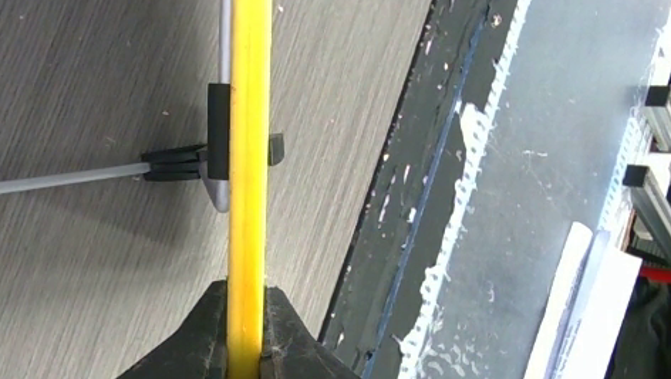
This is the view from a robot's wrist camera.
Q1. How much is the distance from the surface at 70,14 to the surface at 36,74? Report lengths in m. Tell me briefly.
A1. I get 0.029 meters.

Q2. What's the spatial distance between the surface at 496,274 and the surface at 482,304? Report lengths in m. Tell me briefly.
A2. Roughly 0.033 meters.

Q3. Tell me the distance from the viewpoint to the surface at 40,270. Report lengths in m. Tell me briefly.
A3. About 0.247 meters from the camera.

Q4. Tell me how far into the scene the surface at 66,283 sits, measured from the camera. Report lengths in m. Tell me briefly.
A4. I'd estimate 0.257 meters.

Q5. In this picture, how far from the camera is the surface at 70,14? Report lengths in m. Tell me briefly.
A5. Maybe 0.245 meters.

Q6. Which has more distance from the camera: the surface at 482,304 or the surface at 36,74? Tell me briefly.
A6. The surface at 482,304 is the farther one.

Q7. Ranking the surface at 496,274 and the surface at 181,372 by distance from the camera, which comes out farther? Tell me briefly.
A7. Probably the surface at 496,274.

